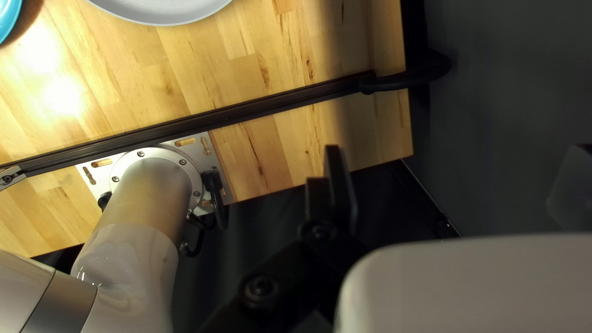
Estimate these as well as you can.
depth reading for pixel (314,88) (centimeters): 50
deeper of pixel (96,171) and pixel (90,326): pixel (96,171)
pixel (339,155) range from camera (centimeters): 13
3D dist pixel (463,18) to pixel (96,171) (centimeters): 53
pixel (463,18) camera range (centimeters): 49
